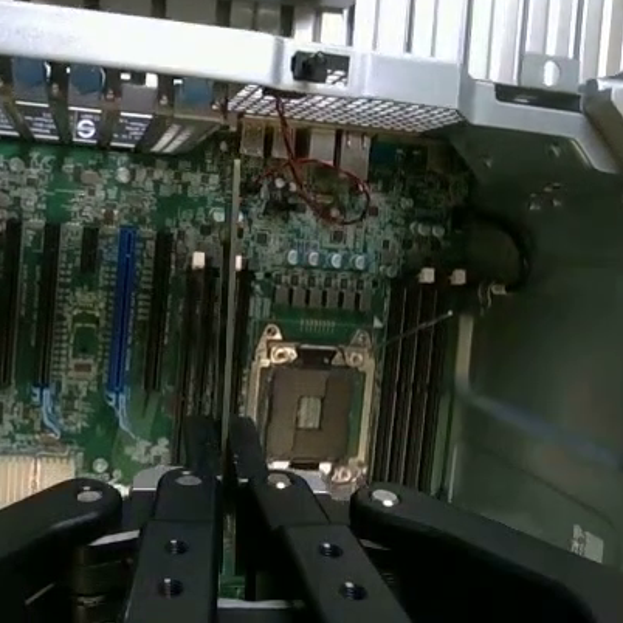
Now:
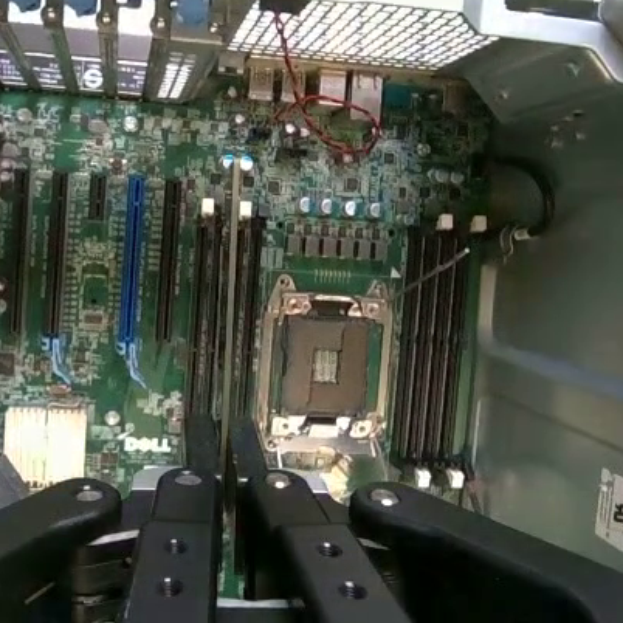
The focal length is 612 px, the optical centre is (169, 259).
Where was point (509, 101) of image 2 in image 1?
[491, 169]
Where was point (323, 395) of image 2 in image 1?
[306, 441]
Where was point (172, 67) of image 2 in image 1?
[170, 131]
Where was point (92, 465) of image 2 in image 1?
hidden
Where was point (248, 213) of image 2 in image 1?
[239, 265]
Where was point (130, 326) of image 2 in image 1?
[120, 376]
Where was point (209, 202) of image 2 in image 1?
[200, 255]
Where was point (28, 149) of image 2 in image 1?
[20, 199]
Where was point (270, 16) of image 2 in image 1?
[271, 98]
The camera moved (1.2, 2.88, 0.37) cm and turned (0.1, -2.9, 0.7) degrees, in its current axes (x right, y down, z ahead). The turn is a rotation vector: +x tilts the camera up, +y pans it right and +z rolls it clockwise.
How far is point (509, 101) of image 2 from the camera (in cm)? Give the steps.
Same point in image 1: (491, 169)
Lens distortion: small
With the camera's turn undone = (491, 169) rotated by (-0.1, 2.9, -0.7) degrees = (530, 163)
Shift in y = 163 - 101 = 62 px
Pixels from centre = 163 - 259 = -96 px
Depth = (focal length * move down - pixels from centre * move ahead) / shift = (612 * 2.88 - (-96) * 0.37) / 62 = (1762.56 - (-35.52)) / 62 = 1798.08 / 62 = 29.0 cm
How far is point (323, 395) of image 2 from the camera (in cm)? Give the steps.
Same point in image 1: (306, 441)
Lens distortion: small
With the camera's turn undone = (306, 441) rotated by (-0.1, 2.9, -0.7) degrees = (341, 443)
Shift in y = 443 - 395 = 48 px
Pixels from centre = 443 - 259 = 184 px
Depth = (focal length * move down - pixels from centre * move ahead) / shift = (612 * 2.88 - 184 * 0.37) / 48 = (1762.56 - 68.08) / 48 = 1694.48 / 48 = 35.3 cm
